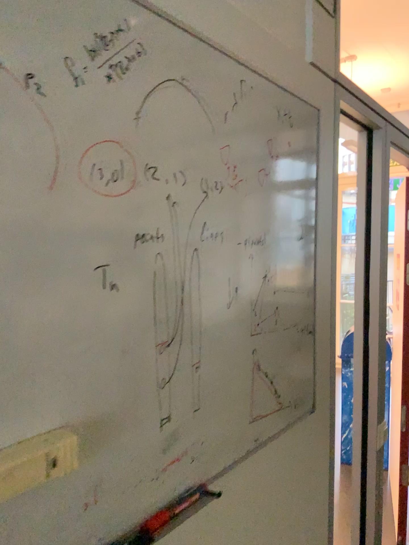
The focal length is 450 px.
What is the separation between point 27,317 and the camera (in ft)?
1.65

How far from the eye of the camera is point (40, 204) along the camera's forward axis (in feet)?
1.68

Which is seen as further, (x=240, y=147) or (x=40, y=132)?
(x=240, y=147)

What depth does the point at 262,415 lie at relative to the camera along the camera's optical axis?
0.94m

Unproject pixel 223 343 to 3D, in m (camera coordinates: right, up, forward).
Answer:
(0.04, -0.14, 0.82)

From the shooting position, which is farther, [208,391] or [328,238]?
[328,238]

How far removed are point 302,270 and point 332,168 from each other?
1.00 ft

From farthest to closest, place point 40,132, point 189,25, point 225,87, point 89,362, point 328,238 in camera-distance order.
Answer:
point 328,238, point 225,87, point 189,25, point 89,362, point 40,132

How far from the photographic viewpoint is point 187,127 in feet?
2.35

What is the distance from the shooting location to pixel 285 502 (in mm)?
1073

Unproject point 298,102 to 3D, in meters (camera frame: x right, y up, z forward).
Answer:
(0.22, 0.38, 1.04)

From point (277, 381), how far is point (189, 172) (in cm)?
51

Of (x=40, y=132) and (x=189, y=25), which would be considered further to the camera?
(x=189, y=25)

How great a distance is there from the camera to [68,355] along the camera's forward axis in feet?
1.79

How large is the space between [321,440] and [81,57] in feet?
3.57

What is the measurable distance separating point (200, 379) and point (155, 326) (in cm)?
15

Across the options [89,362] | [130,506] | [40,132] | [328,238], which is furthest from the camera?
[328,238]

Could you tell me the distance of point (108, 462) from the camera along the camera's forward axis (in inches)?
23.8

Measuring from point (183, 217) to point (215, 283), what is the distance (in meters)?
0.14

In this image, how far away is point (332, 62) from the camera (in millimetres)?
1320

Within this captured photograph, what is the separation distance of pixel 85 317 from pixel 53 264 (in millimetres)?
81

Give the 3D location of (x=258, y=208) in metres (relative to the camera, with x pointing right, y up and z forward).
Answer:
(0.11, 0.11, 0.90)

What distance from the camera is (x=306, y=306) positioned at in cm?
109
